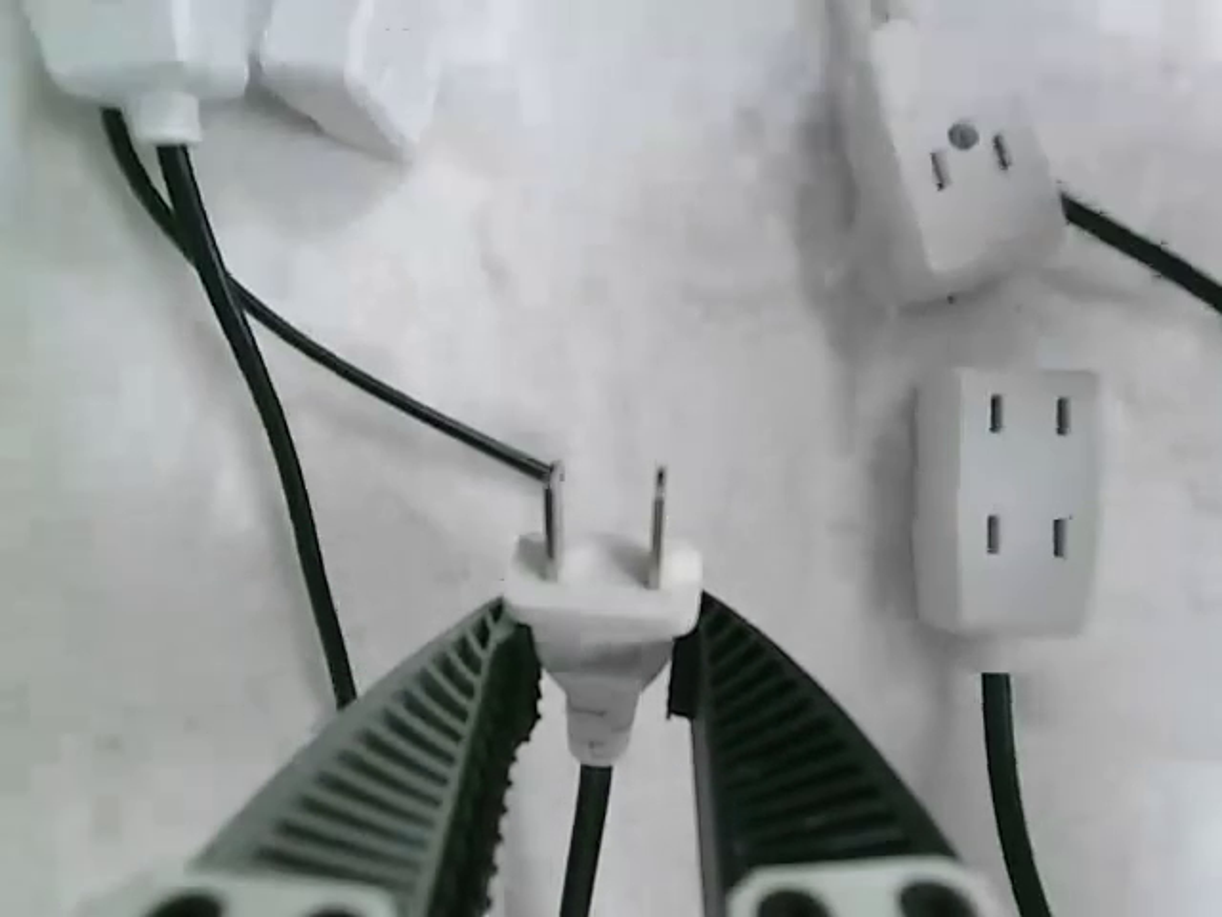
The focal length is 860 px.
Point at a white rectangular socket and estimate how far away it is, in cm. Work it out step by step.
Location: (1007, 440)
Edge pixels: (1005, 635), (1010, 371)
Size in pixels = √((1010 − 1005)² + (635 − 371)²) = 264 px
Real size ≈ 4.9 cm
Depth = focal length × real size / size in pixels = 860 × 4.9 / 264 = 16.0 cm
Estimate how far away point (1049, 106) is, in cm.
17.8
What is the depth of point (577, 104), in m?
0.169
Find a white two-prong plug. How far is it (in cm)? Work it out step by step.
Location: (604, 602)
Edge pixels: (510, 564), (672, 640)
Size in pixels = √((672 − 510)² + (640 − 564)²) = 179 px
Real size ≈ 2.6 cm
Depth = focal length × real size / size in pixels = 860 × 2.6 / 179 = 12.5 cm
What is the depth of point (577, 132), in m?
0.169
